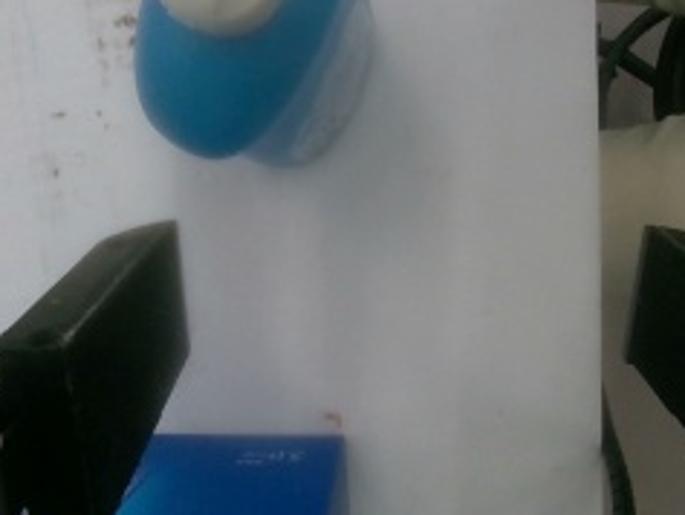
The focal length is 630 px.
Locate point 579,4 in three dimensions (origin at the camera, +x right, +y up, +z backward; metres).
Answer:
(0.119, 0.128, -0.311)

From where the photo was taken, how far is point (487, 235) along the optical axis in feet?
1.084

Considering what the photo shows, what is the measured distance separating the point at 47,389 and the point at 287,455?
0.891 feet

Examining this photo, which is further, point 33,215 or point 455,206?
point 33,215

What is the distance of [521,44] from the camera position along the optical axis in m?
0.316

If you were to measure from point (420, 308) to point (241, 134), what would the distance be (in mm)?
190

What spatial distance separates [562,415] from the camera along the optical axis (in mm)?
340

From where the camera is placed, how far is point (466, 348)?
0.339 meters

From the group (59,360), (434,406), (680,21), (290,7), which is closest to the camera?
(59,360)

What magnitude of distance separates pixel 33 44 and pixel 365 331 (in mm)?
240

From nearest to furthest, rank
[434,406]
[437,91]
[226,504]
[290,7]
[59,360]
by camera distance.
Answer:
[59,360] < [290,7] < [226,504] < [437,91] < [434,406]

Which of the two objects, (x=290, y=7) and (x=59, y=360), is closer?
(x=59, y=360)

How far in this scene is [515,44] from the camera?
0.317 metres

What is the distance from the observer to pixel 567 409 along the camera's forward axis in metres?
0.339

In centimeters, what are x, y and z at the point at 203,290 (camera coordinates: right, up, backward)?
(-7.7, -1.8, -34.8)

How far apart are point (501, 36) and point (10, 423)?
301mm

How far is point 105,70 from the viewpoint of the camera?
337 millimetres

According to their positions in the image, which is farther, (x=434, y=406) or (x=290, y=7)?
(x=434, y=406)

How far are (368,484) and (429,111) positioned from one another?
20.7 centimetres

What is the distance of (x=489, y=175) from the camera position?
12.84 inches

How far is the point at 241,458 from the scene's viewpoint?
32.8 cm

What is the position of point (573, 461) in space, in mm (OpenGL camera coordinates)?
(126, -111, -342)

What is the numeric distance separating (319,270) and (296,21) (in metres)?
0.192
